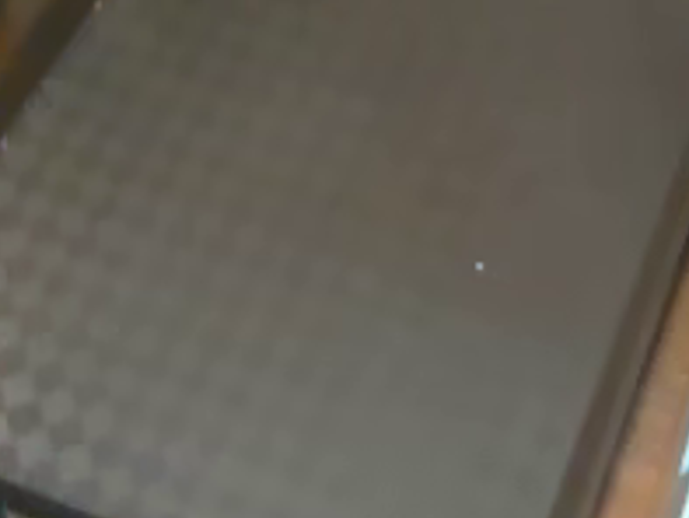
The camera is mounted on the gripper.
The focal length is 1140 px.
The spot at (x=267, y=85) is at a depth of 50.0cm.
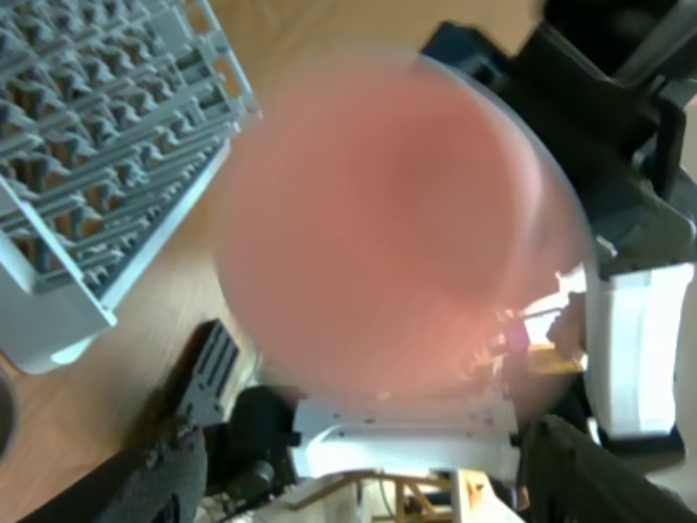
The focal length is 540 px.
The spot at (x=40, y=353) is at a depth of 43.2cm.
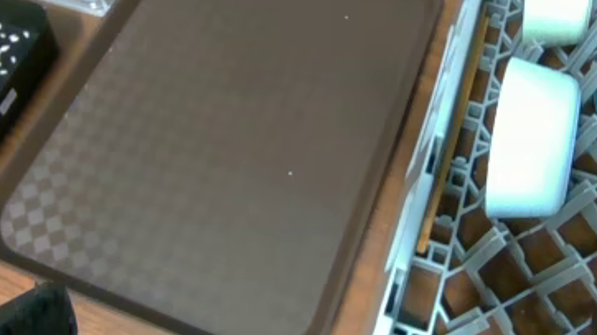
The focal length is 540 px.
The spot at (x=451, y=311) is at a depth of 40.3cm.
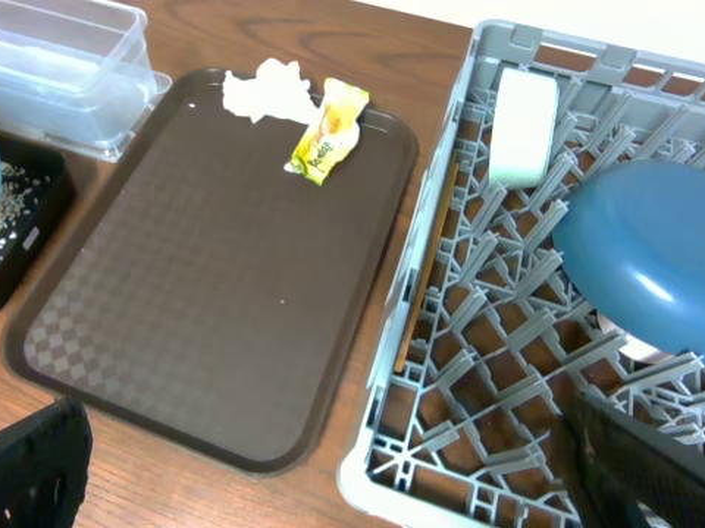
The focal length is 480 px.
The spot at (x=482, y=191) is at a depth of 51.3cm.
